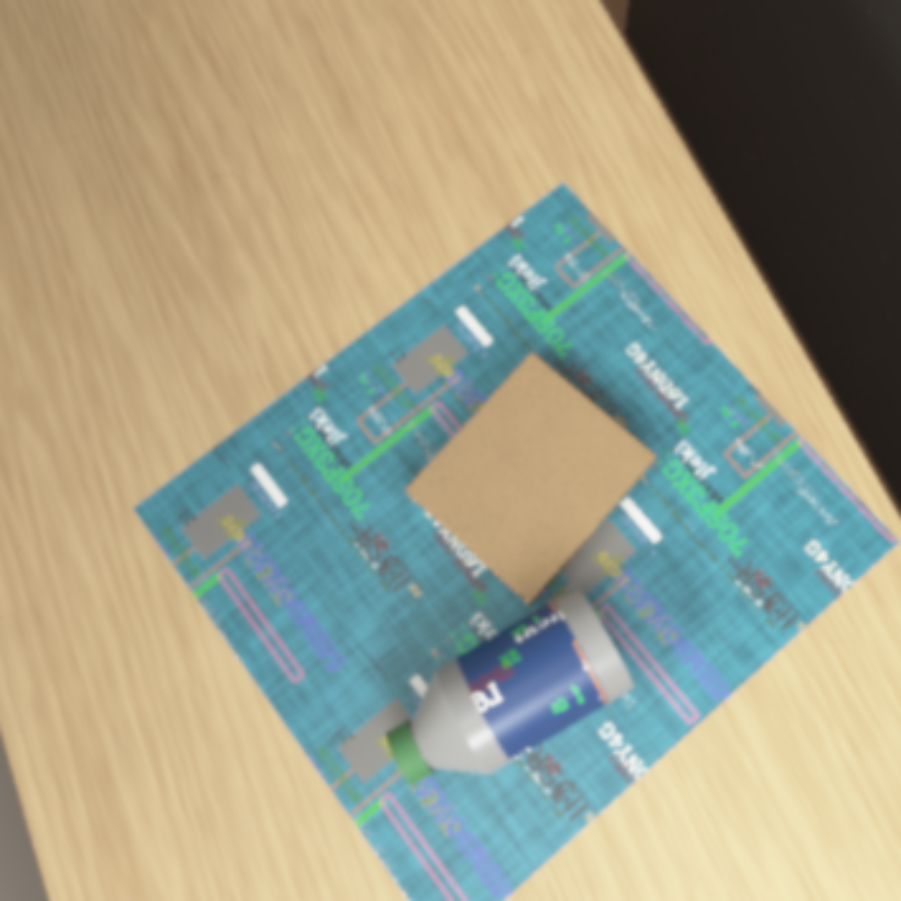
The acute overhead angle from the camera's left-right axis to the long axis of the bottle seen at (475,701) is 28 deg.
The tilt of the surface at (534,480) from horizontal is 0 deg.
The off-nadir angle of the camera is 13 deg.
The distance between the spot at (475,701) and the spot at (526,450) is 5.7 inches.
